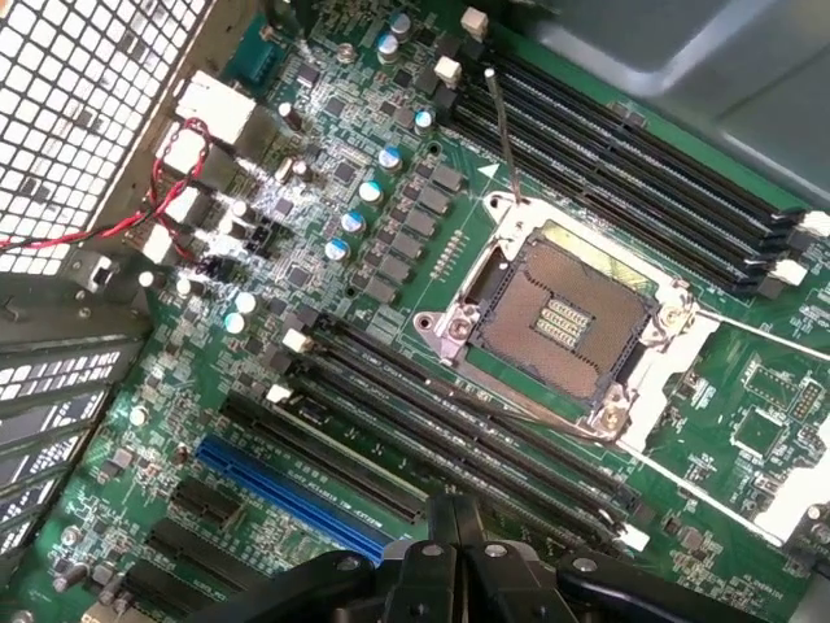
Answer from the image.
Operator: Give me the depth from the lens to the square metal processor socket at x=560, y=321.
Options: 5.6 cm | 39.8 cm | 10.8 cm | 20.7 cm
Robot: 20.7 cm
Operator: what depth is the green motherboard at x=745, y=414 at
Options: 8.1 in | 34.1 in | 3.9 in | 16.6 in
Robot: 8.1 in
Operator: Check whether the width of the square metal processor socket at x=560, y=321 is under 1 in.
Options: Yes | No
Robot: No
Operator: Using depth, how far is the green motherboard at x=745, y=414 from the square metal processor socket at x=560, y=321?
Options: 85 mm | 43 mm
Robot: 85 mm
